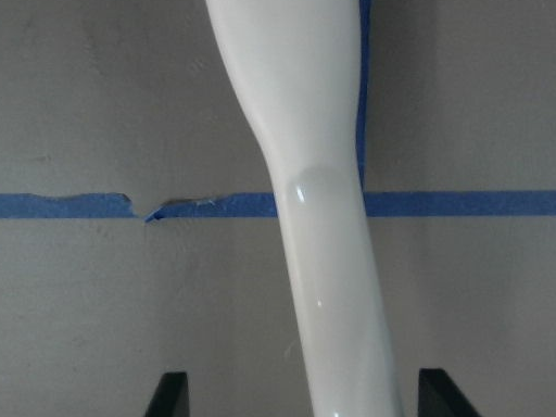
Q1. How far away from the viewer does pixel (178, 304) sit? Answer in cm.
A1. roughly 20.4 centimetres

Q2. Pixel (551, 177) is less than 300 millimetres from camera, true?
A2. yes

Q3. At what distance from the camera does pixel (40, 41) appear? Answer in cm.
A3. roughly 17.4 centimetres

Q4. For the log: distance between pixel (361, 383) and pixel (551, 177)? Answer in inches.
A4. roughly 4.5 inches

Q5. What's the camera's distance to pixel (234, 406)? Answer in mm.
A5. roughly 218 millimetres

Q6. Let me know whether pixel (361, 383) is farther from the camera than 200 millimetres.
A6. no

